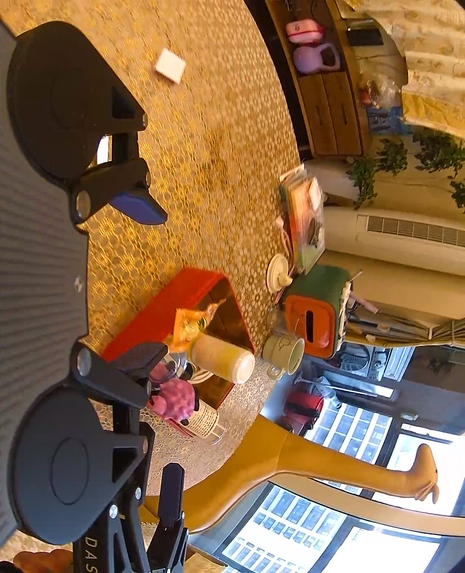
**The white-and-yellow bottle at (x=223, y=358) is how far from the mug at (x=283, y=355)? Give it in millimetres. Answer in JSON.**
{"answer_mm": 280}

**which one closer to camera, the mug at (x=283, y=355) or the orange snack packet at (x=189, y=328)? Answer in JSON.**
{"answer": "orange snack packet"}

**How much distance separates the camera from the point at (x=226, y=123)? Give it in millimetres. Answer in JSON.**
{"answer_mm": 370}

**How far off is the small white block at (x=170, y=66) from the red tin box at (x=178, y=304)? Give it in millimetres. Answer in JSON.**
{"answer_mm": 305}

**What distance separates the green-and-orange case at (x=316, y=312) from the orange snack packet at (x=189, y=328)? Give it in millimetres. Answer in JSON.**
{"answer_mm": 345}

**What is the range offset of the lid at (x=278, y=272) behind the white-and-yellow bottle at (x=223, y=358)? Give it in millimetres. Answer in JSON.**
{"answer_mm": 267}

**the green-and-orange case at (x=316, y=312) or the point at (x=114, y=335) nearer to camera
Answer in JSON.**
{"answer": "point at (x=114, y=335)"}

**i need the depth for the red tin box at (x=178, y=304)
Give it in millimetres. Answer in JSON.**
{"answer_mm": 302}

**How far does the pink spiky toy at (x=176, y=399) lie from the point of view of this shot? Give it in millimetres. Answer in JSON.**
{"answer_mm": 269}

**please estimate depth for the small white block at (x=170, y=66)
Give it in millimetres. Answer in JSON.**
{"answer_mm": 252}

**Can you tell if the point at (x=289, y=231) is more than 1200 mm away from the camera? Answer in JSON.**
{"answer": false}

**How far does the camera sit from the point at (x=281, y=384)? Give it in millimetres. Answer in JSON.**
{"answer_mm": 2260}

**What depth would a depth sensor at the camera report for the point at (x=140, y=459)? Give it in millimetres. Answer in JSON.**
{"answer_mm": 78}

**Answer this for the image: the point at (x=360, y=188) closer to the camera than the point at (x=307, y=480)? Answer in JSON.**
{"answer": false}

